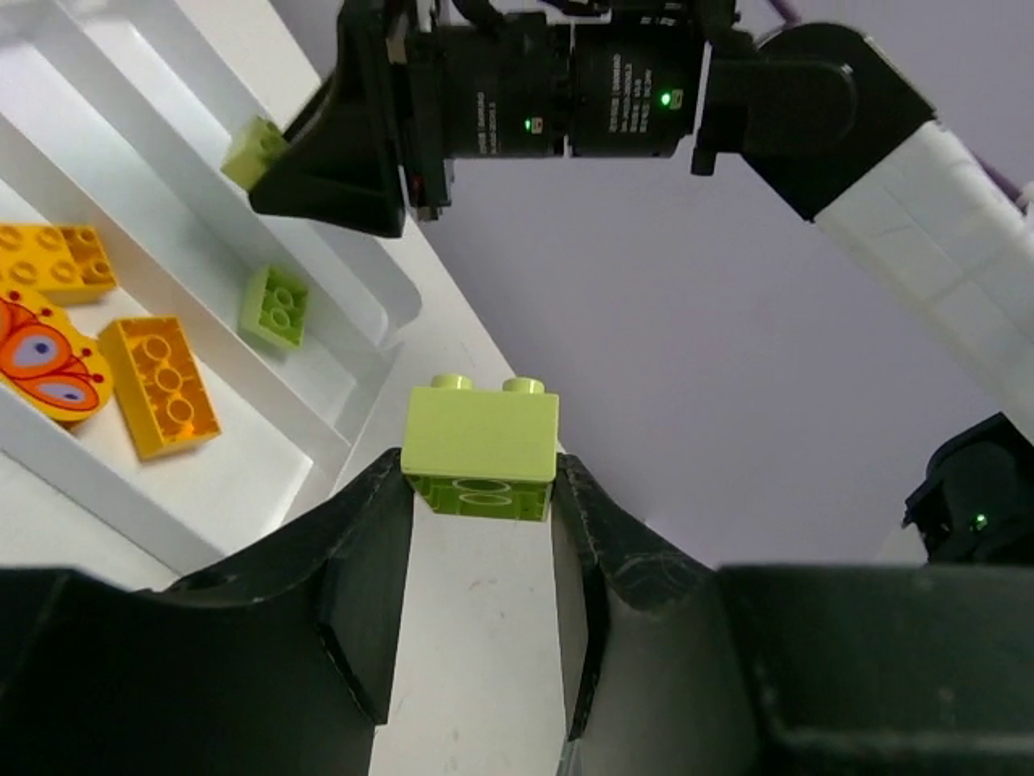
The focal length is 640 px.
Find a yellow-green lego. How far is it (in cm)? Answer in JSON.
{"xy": [479, 448], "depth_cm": 12.9}
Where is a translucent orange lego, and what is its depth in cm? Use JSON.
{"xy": [159, 388], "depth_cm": 29.5}
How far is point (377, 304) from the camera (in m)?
0.492
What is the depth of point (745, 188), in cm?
55.8
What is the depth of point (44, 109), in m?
0.323
